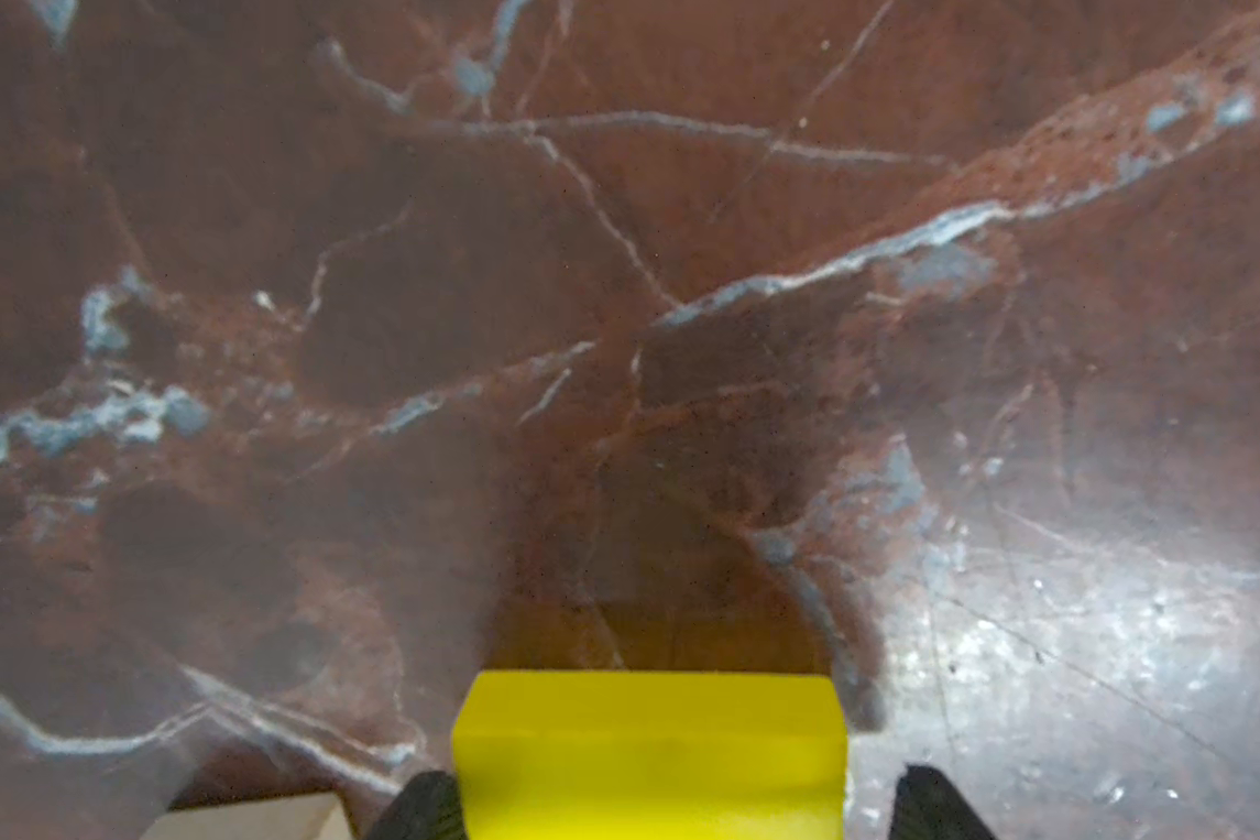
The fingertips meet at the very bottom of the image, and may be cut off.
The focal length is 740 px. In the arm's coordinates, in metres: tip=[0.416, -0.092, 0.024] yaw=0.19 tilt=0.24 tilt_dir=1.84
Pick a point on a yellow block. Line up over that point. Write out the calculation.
Yellow block: pixel (642, 784)
Where the gripper would land: (679, 808)
Error right in the picture ≈ -0.005 m
Error up in the picture ≈ 0.006 m
Picture right, in the arm's axes = (cos(yaw), sin(yaw)) = (cos(0.19), sin(0.19)) = (0.982, 0.189)
Picture up, in the arm's axes = (-sin(yaw), cos(yaw)) = (-0.189, 0.982)
Move = error right * picture right + error up * picture up = -0.005 * (0.982, 0.189) + 0.006 * (-0.189, 0.982) = (-0.006, 0.005) m
Target = tip + move = (0.416, -0.092) + (-0.006, 0.005) = (0.410, -0.087) m
Distance to move = sqrt((-0.006)^2 + 0.005^2) = 0.008 m
Lined up before moving (within 0.02 m)? 0.008 < 0.02, so yes
